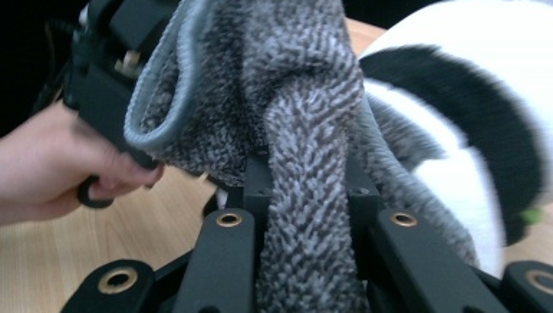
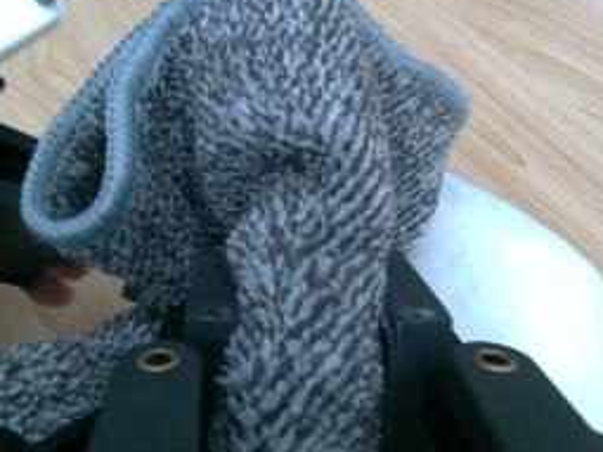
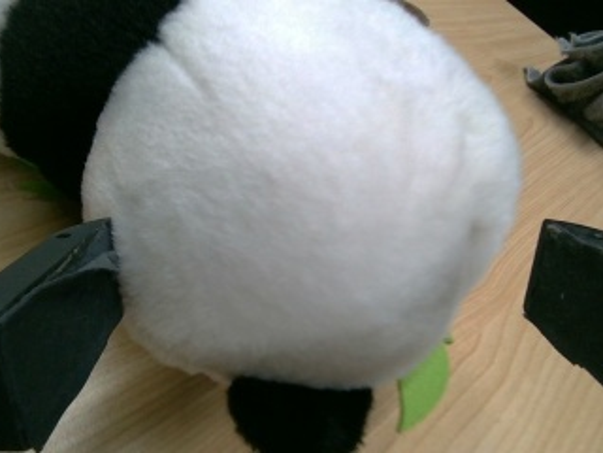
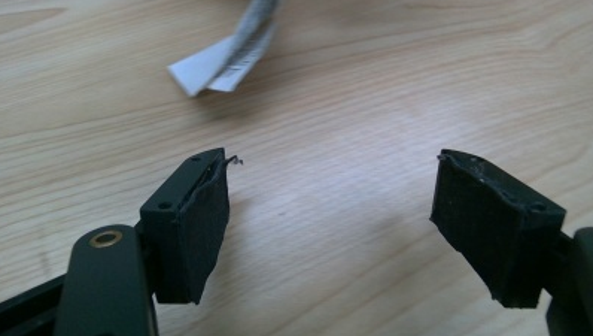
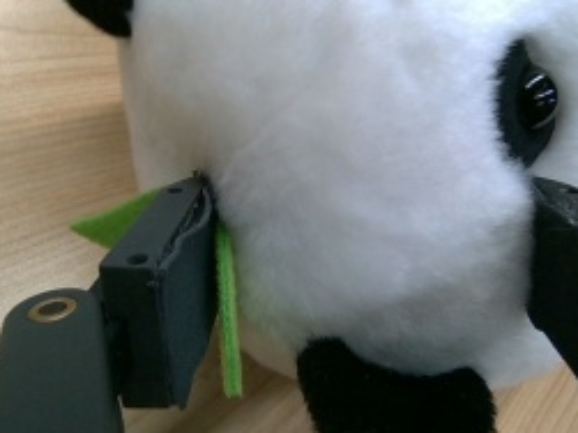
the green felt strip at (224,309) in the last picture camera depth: 0.088 m
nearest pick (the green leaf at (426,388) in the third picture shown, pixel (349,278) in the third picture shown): pixel (349,278) in the third picture shown
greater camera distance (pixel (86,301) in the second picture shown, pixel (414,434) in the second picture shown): pixel (86,301) in the second picture shown
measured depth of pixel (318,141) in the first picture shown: 0.075 m
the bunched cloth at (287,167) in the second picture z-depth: 0.083 m
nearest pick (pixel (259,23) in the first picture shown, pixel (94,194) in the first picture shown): pixel (259,23) in the first picture shown
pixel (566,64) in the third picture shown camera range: 0.413 m
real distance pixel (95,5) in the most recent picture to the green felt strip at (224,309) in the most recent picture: 0.073 m
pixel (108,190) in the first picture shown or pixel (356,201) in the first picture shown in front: pixel (356,201) in the first picture shown
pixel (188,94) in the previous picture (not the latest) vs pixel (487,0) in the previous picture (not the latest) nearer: pixel (188,94) in the previous picture (not the latest)
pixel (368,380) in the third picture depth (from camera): 0.096 m
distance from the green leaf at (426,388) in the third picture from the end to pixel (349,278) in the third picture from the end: 0.123 m
